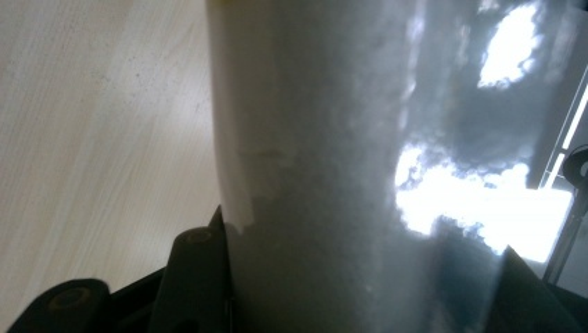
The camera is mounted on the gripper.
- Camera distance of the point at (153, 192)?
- Its depth is about 31.3 cm.
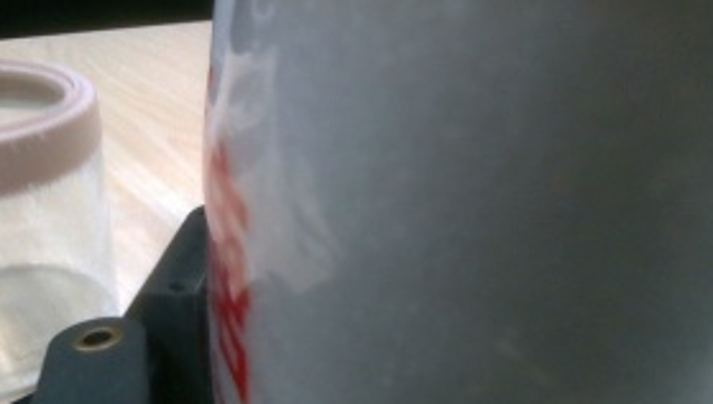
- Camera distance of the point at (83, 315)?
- Its depth is about 18.6 cm.
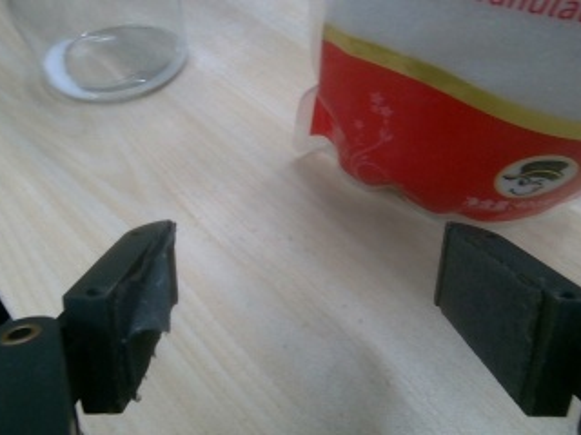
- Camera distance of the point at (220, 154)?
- Its depth is about 18.2 cm.
